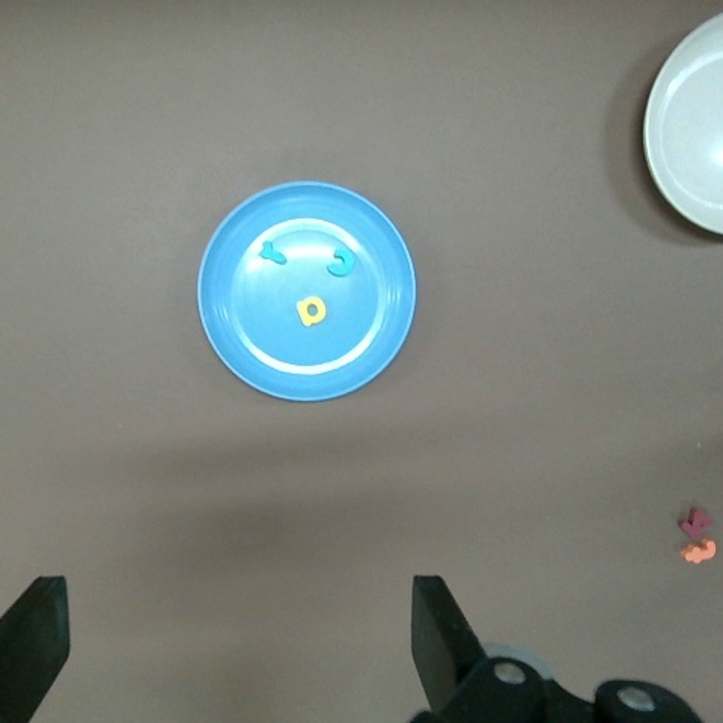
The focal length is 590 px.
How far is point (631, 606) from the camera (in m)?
0.58
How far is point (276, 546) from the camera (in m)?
0.58
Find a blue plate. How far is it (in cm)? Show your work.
Location: (306, 285)
Endpoints: (307, 183), (307, 399)
Span in the image = 399 - 183 = 216 px
Physical span ~ 19.8 cm
Distance from the camera = focal length * physical span / span in the image = 590 * 19.8 / 216 = 54.1 cm
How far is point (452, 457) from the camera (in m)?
0.57
